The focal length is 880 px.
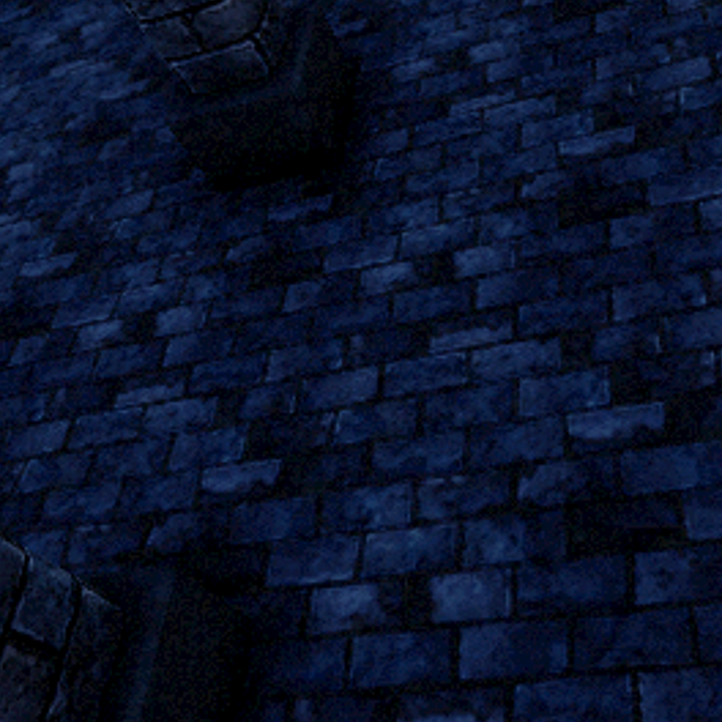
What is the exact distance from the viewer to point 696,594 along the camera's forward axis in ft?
8.22

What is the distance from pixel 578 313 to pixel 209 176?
223 centimetres

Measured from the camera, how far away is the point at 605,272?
3.39 meters

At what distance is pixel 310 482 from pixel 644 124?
215cm

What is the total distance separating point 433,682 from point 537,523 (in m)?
0.61

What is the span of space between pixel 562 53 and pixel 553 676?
3.11 metres

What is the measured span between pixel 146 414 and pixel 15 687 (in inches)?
70.6

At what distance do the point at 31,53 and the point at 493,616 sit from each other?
5770 mm

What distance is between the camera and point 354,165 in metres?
4.49

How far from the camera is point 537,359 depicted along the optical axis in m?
3.28

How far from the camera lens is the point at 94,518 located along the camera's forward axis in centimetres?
379

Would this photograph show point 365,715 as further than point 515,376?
No

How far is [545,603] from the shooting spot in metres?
2.71

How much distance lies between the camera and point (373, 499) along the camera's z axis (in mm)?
3238

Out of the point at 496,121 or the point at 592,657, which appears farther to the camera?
the point at 496,121

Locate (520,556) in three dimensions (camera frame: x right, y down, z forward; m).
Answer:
(0.55, 0.65, 2.84)

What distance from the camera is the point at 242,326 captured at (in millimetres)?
4114

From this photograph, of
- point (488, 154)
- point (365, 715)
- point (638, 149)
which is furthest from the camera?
point (488, 154)

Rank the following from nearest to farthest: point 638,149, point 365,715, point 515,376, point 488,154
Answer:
point 365,715, point 515,376, point 638,149, point 488,154

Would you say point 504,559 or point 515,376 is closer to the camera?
point 504,559

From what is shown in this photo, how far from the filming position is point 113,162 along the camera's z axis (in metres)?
5.45

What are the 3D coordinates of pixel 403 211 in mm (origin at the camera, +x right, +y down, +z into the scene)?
(231, -692, 4122)

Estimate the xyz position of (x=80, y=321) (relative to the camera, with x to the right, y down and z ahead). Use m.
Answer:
(-1.33, -0.19, 4.64)
